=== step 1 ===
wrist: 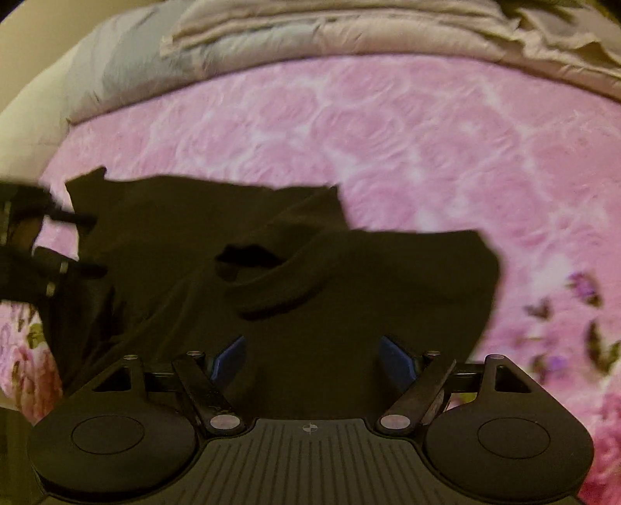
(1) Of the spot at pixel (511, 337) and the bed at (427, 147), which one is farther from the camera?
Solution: the bed at (427, 147)
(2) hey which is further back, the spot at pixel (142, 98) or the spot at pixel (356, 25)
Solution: the spot at pixel (142, 98)
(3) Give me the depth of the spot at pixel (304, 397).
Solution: 159 mm
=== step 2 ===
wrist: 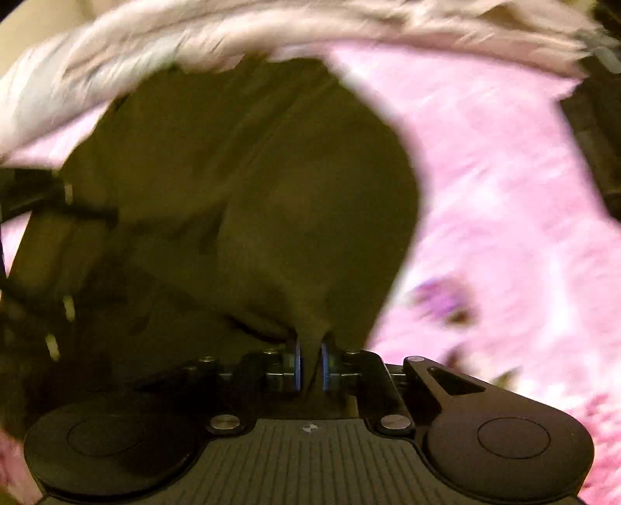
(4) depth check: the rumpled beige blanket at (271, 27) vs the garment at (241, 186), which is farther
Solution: the rumpled beige blanket
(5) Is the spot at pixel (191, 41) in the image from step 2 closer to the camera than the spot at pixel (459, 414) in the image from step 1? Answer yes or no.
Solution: no
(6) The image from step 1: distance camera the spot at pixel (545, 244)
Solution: 208 mm
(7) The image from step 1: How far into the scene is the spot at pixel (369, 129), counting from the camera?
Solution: 304 mm
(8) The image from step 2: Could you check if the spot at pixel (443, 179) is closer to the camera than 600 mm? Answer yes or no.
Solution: yes
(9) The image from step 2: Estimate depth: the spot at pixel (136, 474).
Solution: 35 mm
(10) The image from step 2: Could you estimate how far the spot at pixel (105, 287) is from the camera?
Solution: 191 mm
